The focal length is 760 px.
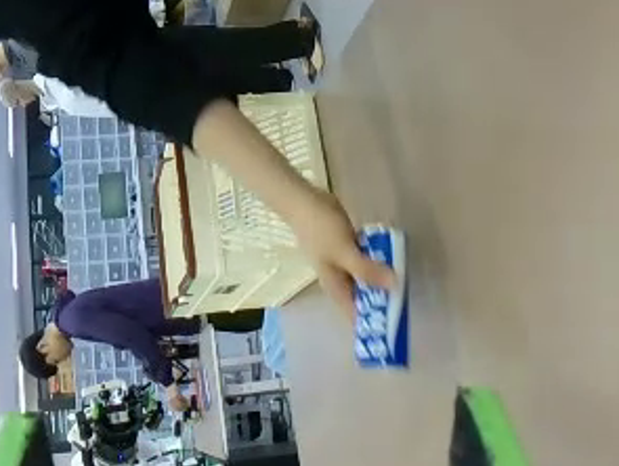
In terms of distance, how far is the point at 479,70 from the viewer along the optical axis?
67.8 centimetres

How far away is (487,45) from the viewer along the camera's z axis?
652mm

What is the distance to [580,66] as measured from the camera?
1.709 ft

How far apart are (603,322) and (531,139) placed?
0.526 ft

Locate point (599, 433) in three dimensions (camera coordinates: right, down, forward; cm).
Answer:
(22.5, 15.3, 54.5)

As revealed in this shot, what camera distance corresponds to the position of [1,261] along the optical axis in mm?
4643

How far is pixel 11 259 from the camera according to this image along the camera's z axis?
4.666 metres

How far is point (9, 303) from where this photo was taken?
4.651 metres

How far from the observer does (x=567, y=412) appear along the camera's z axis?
0.589 m

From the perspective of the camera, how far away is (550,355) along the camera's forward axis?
0.611 meters

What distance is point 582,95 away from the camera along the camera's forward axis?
52.6 cm

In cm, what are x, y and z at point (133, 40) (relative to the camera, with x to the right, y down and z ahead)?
(-17.2, -19.1, 72.4)

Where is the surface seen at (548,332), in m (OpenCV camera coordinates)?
(0.201, 0.084, 0.615)
